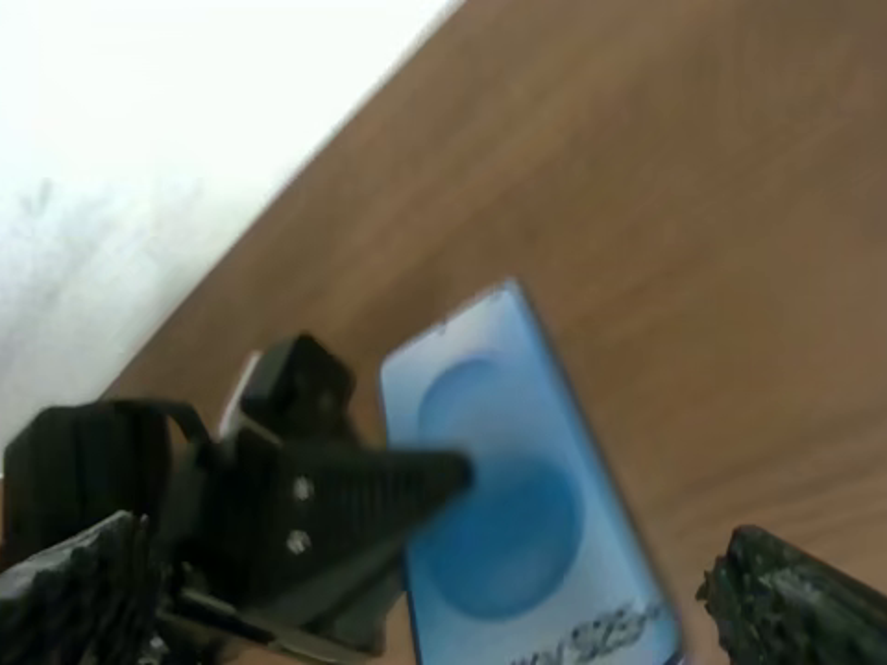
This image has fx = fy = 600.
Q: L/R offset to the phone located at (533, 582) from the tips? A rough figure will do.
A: Around 25 millimetres to the right.
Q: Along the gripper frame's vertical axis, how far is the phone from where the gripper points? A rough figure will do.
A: The phone is 56 millimetres down.
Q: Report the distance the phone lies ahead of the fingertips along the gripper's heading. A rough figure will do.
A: Still 45 millimetres.
